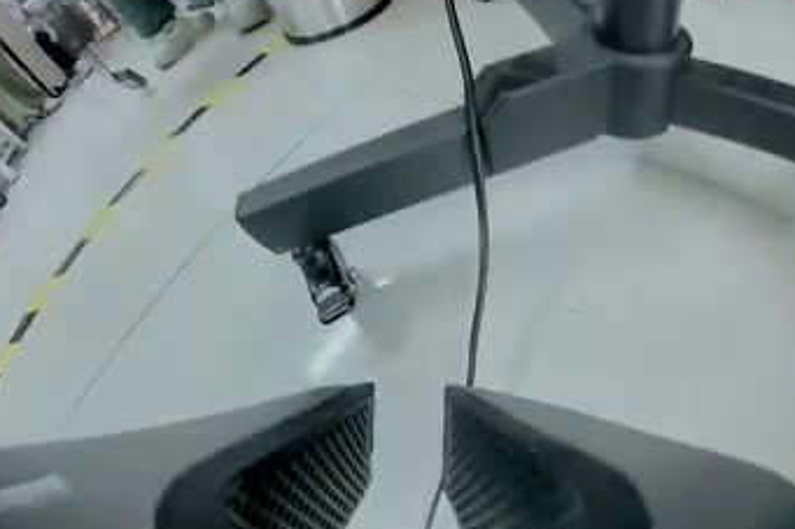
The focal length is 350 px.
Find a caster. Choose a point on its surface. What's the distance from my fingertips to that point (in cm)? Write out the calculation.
Where the fingertips would meet: at (396, 384), depth ≈ 10.7 cm
Caster: at (329, 280), depth ≈ 23.8 cm
Forward = object depth − fingertip depth = 23.8 − 10.7 = 13.1 cm
Right of the fingertips ≈ -5.4 cm
Down from the fingertips ≈ -1.0 cm
Distance = √(forward² + right² + down²) = √(13.1² + (-5.4)² + (-1.0)²) = 14.2 cm
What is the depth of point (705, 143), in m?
0.282
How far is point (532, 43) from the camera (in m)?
0.433
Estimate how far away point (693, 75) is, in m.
0.167
